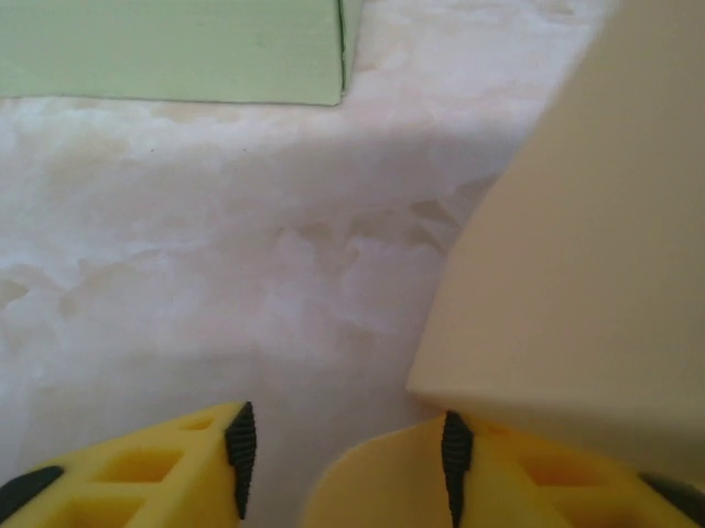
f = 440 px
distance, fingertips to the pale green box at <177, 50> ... 13.2 centimeters
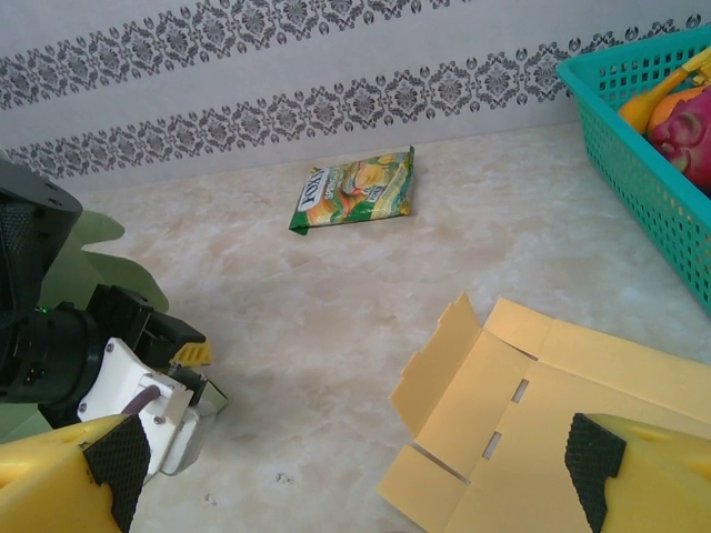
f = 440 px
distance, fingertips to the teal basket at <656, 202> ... 33.8 centimeters
